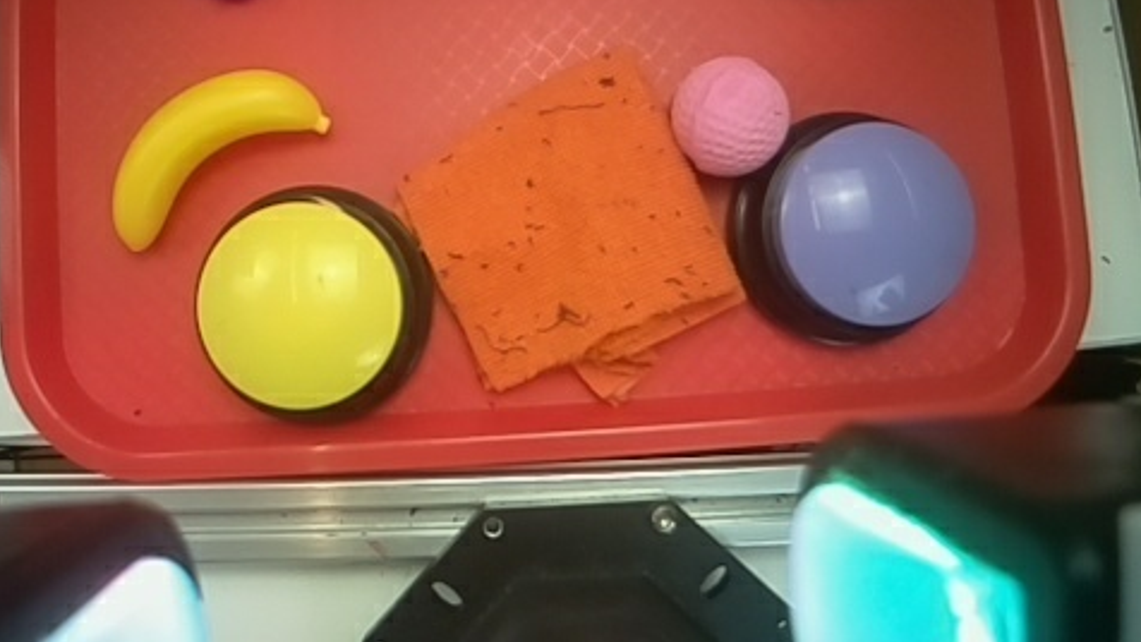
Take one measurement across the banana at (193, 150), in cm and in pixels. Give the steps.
Real size ≈ 8.1 cm
Edge pixels: (113, 202), (301, 82)
Apparent size = √((301 − 113)² + (202 − 82)²) = 223 px
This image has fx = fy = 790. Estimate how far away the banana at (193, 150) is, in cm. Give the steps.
Distance from the camera = focal length × real size ÷ apparent size = 790 × 8.1 ÷ 223 = 28.7 cm
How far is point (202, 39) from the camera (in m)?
0.301
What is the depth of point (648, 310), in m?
0.280
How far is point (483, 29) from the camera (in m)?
0.303
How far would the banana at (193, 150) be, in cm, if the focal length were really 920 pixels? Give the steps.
Distance from the camera = focal length × real size ÷ apparent size = 920 × 8.1 ÷ 223 = 33.4 cm
